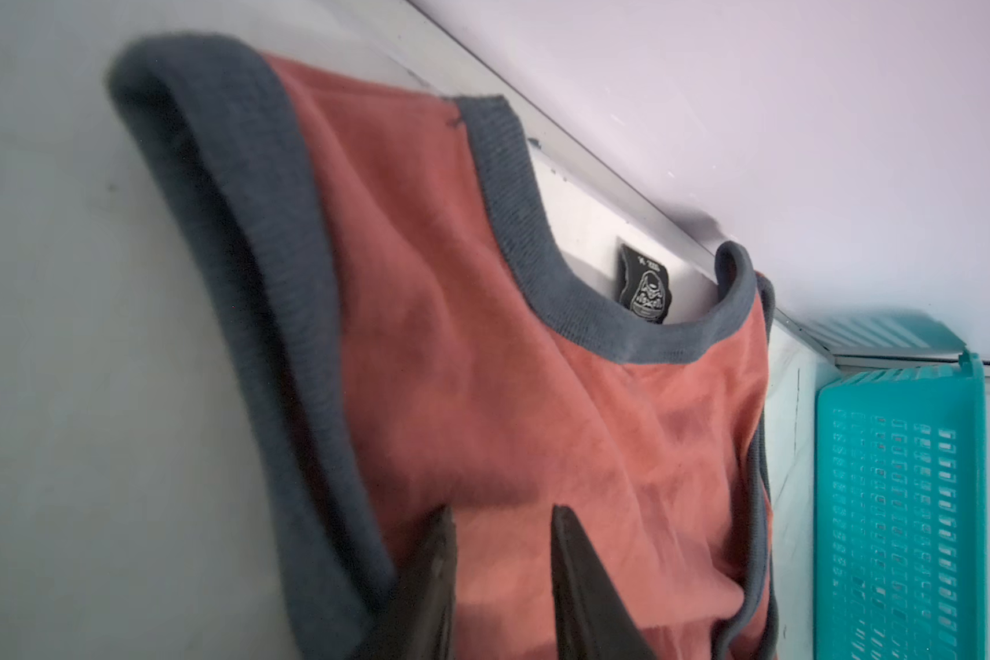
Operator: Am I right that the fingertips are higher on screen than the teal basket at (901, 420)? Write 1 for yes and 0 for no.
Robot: 0
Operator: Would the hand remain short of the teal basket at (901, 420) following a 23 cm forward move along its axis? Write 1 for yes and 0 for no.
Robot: 0
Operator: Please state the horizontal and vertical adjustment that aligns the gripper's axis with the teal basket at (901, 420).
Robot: 31.6 cm right, 12.9 cm down
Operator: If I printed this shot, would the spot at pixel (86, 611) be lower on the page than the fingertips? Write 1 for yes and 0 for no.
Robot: 1
